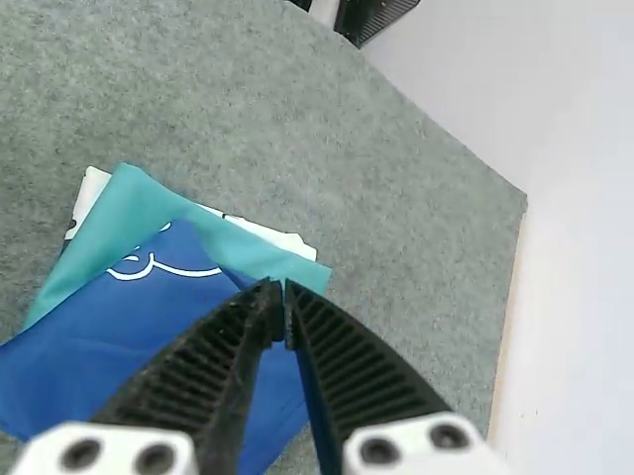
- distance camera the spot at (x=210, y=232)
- I'd estimate 12.1 inches.
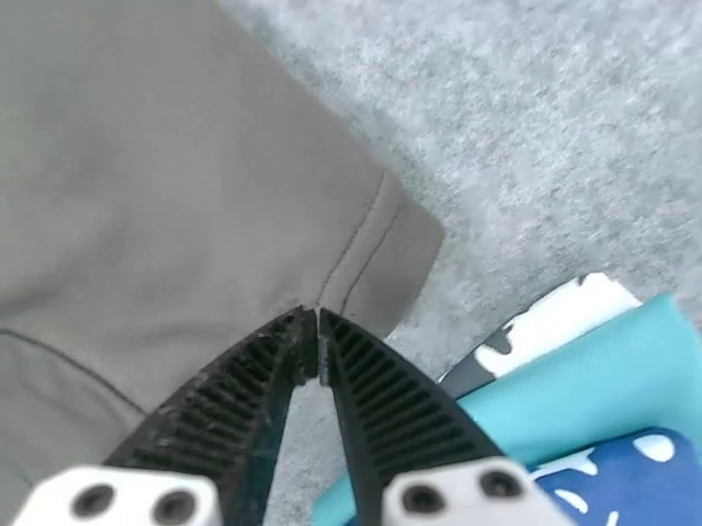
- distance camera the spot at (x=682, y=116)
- I'd estimate 5.8 inches.
